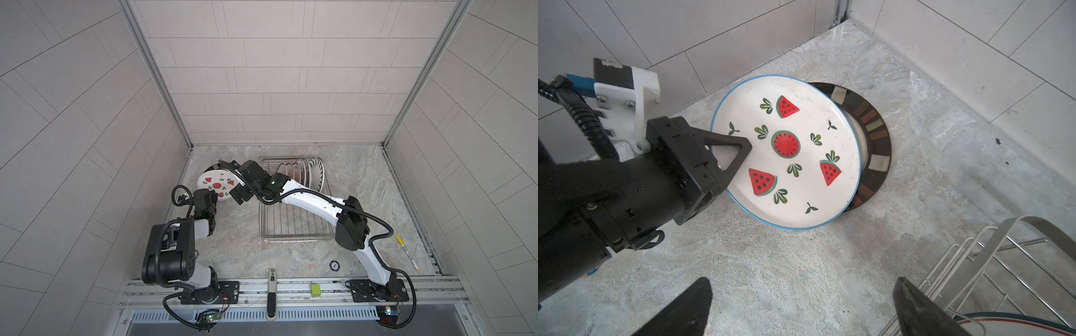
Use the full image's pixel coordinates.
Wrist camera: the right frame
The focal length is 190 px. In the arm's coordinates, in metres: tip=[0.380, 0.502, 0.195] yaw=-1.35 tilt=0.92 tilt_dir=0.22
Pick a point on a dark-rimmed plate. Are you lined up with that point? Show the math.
Dark-rimmed plate: at (876, 139)
Going straight down, the gripper lands at: (798, 281)
Gap right in the picture ~ 0.121 m
Gap up in the picture ~ 0.186 m
Picture right, in the arm's axes = (cos(yaw), sin(yaw)) = (cos(-1.35), sin(-1.35)) = (0.219, -0.976)
Picture up, in the arm's axes = (-sin(yaw), cos(yaw)) = (0.976, 0.219)
Move = gap right * picture right + gap up * picture up = 0.121 * (0.219, -0.976) + 0.186 * (0.976, 0.219) = (0.208, -0.077) m
New position = tip + move = (0.380, 0.502) + (0.208, -0.077) = (0.588, 0.425) m
Length of the move = sqrt(0.208**2 + (-0.077)**2) = 0.222 m
Lined up (within 0.02 m)? 0.222 >= 0.02, so no
